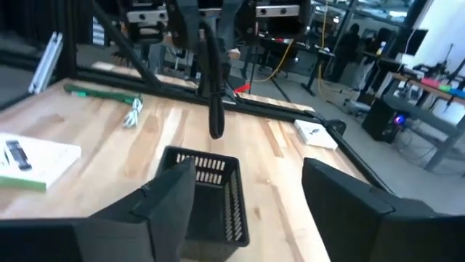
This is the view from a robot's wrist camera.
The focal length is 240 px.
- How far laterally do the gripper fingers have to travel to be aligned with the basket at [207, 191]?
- 47 mm left
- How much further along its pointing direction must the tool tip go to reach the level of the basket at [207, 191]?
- 209 mm
